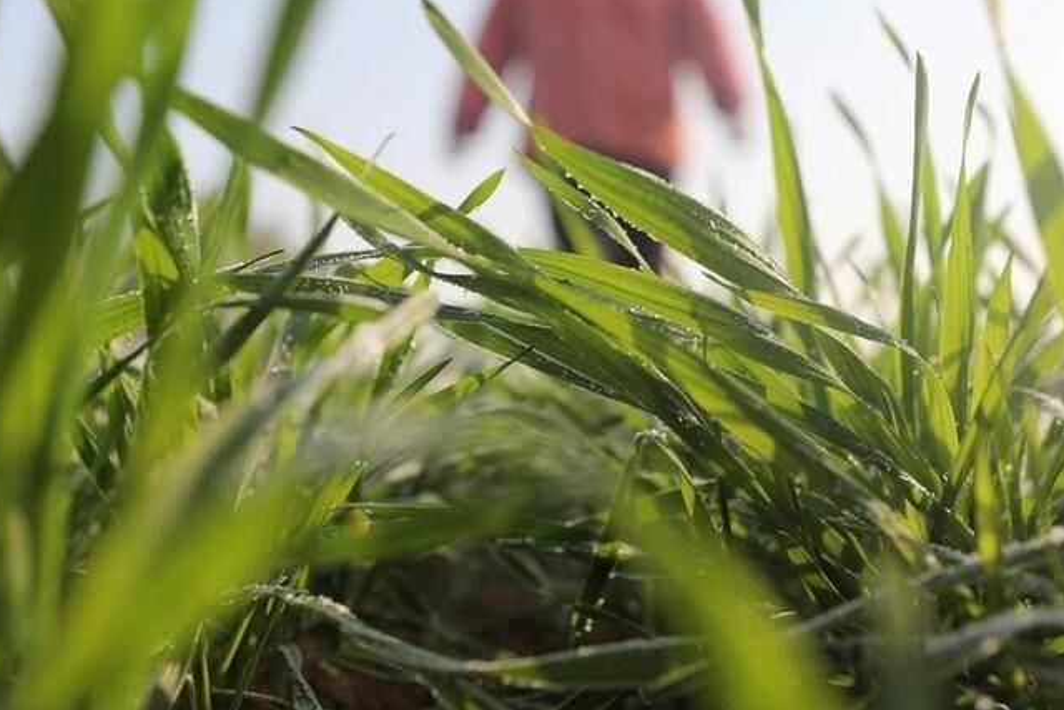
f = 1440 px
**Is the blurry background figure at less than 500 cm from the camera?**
yes

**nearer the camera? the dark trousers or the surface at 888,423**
the surface at 888,423

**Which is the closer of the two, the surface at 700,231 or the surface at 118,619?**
the surface at 118,619

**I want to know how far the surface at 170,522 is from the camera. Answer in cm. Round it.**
86 cm

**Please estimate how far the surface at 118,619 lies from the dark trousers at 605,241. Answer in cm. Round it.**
209 cm

